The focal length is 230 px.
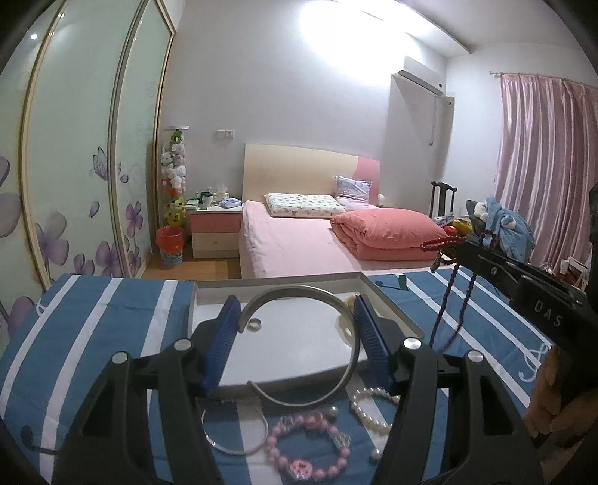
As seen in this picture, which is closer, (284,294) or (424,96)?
(284,294)

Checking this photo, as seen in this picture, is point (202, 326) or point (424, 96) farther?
point (424, 96)

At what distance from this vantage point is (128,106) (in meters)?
1.015

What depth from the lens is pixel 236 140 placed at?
1952mm

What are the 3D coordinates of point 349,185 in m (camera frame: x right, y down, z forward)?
(0.516, -0.585, 2.236)

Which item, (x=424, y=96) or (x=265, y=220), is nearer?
(x=265, y=220)

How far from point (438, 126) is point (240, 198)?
2805 millimetres

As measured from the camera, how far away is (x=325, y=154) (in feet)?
7.153

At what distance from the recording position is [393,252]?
130.0 cm

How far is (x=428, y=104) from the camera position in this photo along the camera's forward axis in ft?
7.563

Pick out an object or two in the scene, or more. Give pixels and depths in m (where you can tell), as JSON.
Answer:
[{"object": "pearl bracelet", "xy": [370, 407]}, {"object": "thin silver bangle", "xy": [234, 433]}, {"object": "silver open bangle", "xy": [339, 303]}, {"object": "small ring", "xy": [255, 325]}, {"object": "pink quilt", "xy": [385, 231], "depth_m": 1.259}, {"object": "pink bead bracelet", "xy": [308, 447]}]

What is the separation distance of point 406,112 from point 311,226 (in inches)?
79.55

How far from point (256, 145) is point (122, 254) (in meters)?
1.484

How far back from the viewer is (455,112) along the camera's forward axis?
7.316 feet

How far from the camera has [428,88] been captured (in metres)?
2.118

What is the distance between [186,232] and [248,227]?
0.756 meters

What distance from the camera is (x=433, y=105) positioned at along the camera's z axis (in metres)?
2.323

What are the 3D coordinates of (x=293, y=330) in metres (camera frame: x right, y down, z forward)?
(-0.007, 0.132, 0.331)
